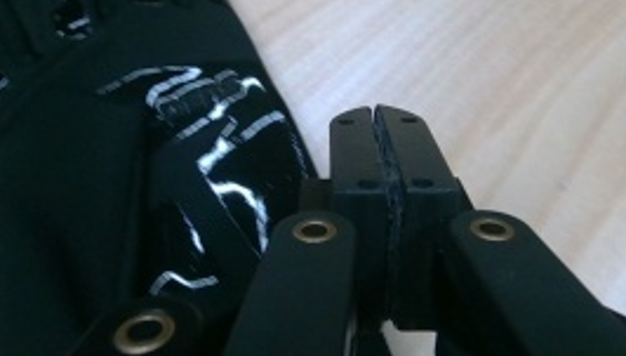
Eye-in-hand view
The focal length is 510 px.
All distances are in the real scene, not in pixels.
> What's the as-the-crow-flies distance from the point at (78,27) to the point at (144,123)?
4.7 centimeters
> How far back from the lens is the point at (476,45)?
Somewhere near 16.8 centimeters.
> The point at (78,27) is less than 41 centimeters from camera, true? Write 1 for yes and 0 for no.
1
